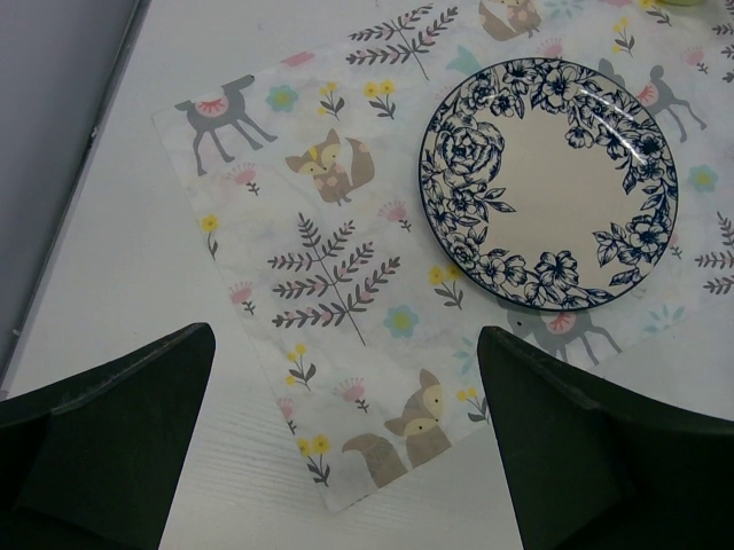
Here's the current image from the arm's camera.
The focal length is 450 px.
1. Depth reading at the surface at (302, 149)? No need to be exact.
374mm
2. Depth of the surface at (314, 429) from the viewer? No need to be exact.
339mm
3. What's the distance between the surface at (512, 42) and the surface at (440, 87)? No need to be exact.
82mm
